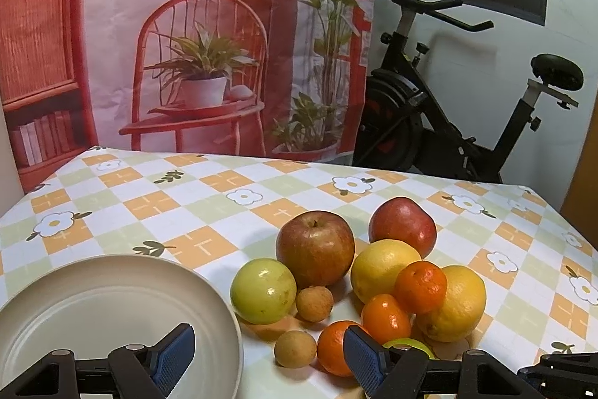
[request] On a slide of this picture viewed from its printed side, which way from the green fruit at (x=265, y=287) is the yellow-green fruit at (x=459, y=316), left or right?
A. left
B. right
[reply] B
[request] Moving the yellow-green fruit at (x=459, y=316) away from the photo's centre by pushing: which side is the pusher on, right or left?
A. right
B. left
[reply] B
